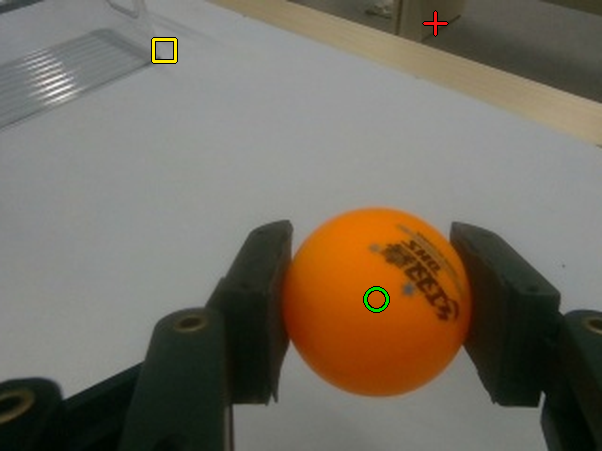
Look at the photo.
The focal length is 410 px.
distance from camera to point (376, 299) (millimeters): 70
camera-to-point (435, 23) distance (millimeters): 1825
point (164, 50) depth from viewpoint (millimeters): 371
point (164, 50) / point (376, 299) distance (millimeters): 370
